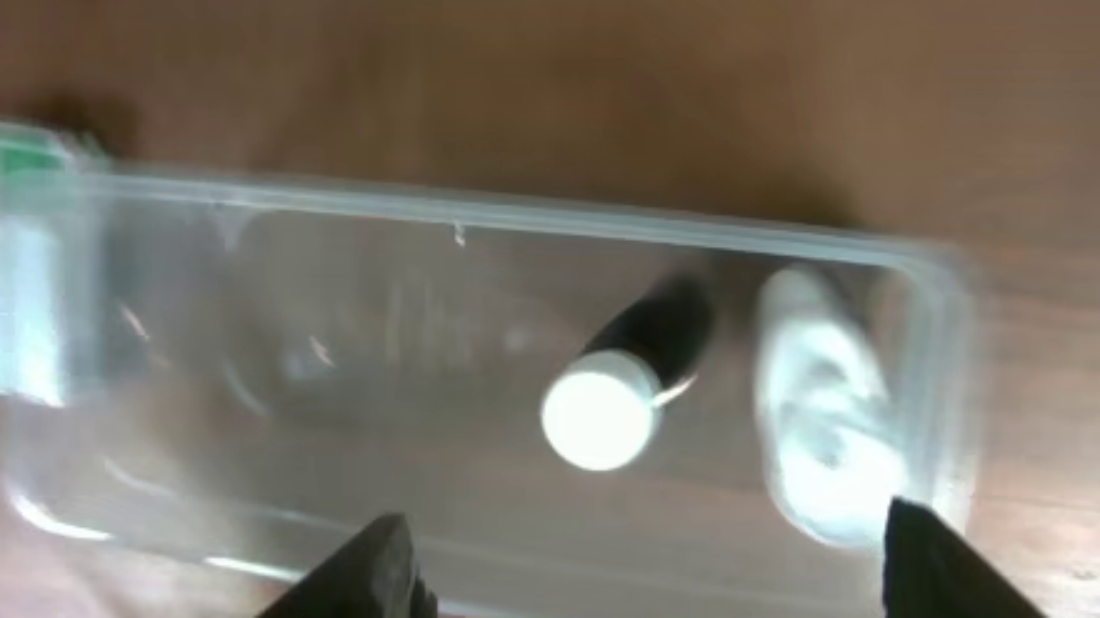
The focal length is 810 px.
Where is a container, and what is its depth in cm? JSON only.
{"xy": [306, 339], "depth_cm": 37.4}
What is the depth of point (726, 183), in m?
0.32
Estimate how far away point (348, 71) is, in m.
0.35
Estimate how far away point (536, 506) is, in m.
0.36
